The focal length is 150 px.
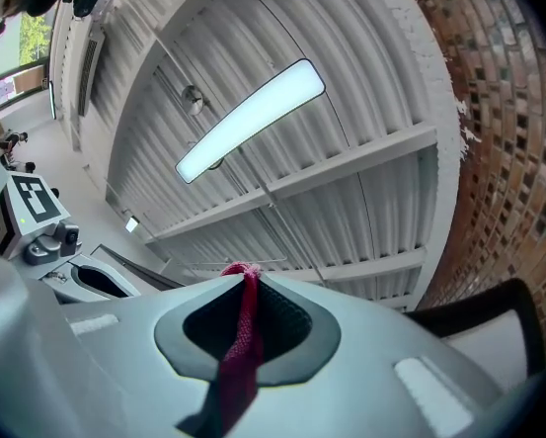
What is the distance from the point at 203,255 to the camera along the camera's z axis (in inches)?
112.33

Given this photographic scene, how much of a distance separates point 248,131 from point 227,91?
23.07 inches

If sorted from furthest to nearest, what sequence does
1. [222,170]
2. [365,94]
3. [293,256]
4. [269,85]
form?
[293,256]
[222,170]
[365,94]
[269,85]

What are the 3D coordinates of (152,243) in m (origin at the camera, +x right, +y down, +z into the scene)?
(-3.153, 0.733, 3.222)

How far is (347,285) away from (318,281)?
2.298 feet

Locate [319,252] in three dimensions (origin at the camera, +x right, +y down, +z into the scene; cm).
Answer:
(59.9, 43.5, 191.2)

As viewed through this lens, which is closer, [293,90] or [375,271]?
[293,90]

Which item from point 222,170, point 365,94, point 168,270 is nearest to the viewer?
point 365,94

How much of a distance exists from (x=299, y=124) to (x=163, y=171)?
1.76 m

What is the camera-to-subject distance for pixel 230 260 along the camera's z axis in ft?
8.71

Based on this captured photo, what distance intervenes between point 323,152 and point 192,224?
1.83m

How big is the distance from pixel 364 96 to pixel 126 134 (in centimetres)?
271.5

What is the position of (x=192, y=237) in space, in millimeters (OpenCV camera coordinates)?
(-1474, 370, 2506)

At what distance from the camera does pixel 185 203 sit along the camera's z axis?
6.274 feet

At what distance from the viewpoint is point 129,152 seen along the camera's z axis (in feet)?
4.92

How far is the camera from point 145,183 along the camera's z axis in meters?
1.87

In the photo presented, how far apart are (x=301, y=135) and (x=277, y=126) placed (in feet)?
0.64

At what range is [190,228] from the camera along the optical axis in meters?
1.98

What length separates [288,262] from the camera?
2218 mm

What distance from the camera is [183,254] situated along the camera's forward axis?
3.22 metres

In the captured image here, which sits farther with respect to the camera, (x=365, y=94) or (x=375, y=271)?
(x=375, y=271)

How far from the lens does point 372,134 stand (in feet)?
2.95

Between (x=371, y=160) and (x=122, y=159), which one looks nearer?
(x=371, y=160)
